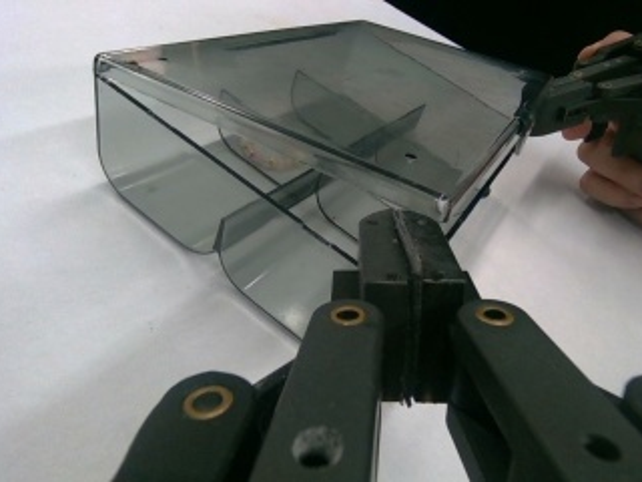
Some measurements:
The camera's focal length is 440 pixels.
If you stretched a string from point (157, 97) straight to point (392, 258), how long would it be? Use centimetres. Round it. Around 11 centimetres
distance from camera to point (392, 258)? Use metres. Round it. Around 0.09 metres
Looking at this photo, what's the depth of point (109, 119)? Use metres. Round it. Around 0.15 metres
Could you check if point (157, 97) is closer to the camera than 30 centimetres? Yep
